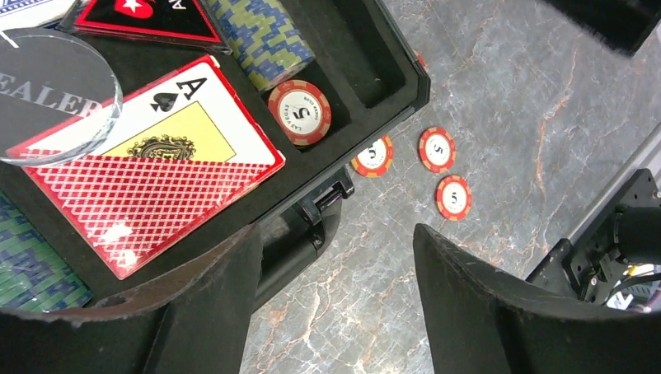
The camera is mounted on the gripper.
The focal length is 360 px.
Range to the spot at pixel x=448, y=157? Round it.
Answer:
31 cm
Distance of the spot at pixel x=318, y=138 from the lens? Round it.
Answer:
21 cm
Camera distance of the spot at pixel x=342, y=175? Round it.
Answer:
21 cm
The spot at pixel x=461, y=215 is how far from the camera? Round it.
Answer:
31 cm
